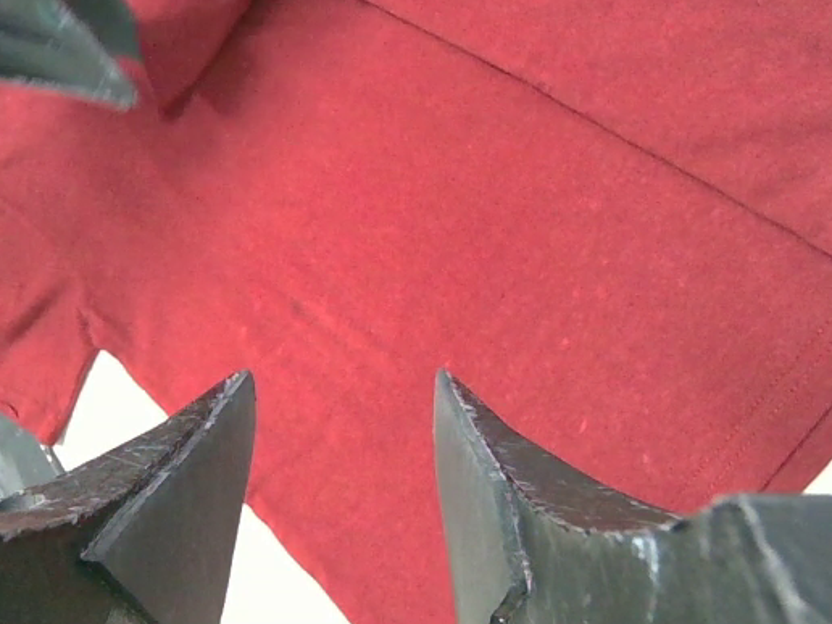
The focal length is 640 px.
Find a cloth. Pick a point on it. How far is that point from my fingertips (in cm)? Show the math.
Where the fingertips would meet: at (341, 388), depth: about 14.9 cm
Cloth: at (357, 208), depth: about 34.2 cm
Forward = object depth - fingertip depth = 34.2 - 14.9 = 19.3 cm
Right of the fingertips: about 0.1 cm
Down from the fingertips: about -7.3 cm
Straight-line distance = sqrt(forward^2 + right^2 + down^2) = sqrt(19.3^2 + 0.1^2 + (-7.3)^2) = 20.6 cm
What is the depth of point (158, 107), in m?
0.428
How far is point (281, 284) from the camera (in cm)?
36.6
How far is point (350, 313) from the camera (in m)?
0.341
